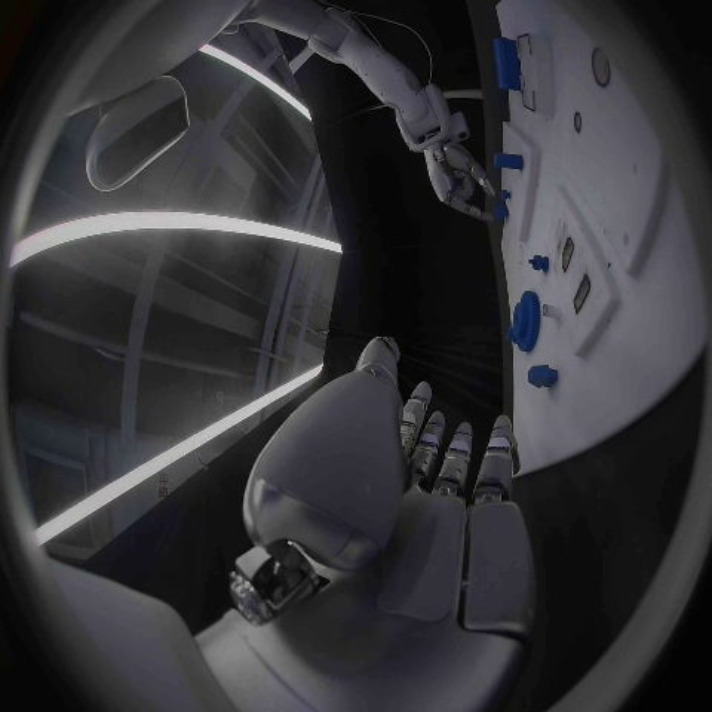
> Is it the case that the spot at (x=186, y=337) is closer to the camera than the spot at (x=508, y=396)?
No
> What distance separates the spot at (x=508, y=396) from the spot at (x=343, y=199)? Report lengths in meters. Leave out the unit.
1.54
> Is distance camera to the spot at (x=221, y=245) smaller than 3m?
Yes
> What's the camera's distance to the spot at (x=181, y=427)? Report lengths in meters. Leave out the unit.
1.56
